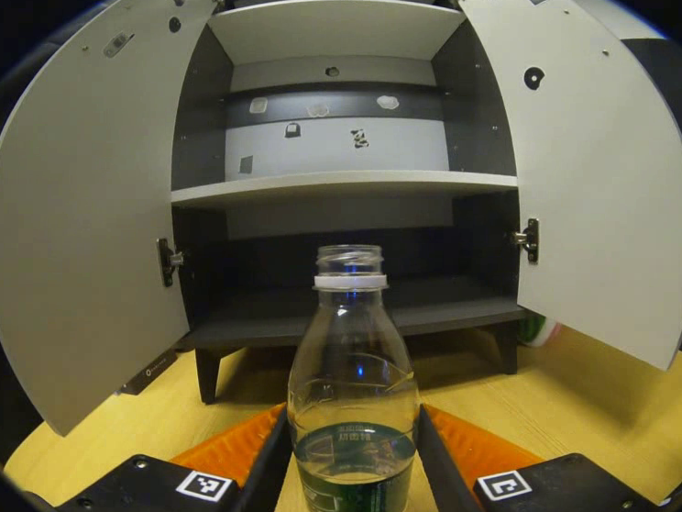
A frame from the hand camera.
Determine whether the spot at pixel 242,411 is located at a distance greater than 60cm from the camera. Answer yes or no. no
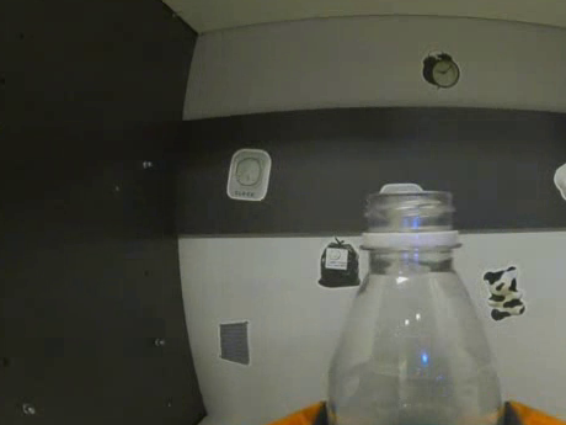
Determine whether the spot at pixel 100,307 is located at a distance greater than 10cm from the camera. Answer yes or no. yes
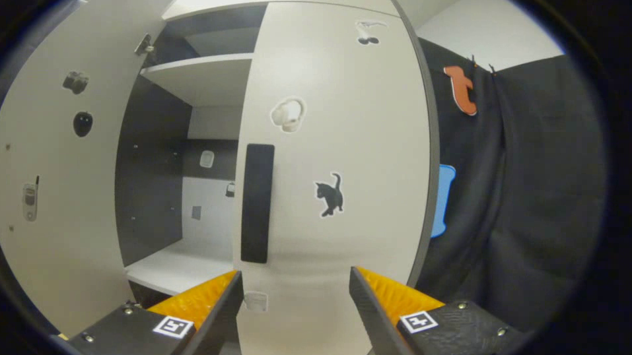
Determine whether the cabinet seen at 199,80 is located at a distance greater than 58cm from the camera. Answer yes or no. no
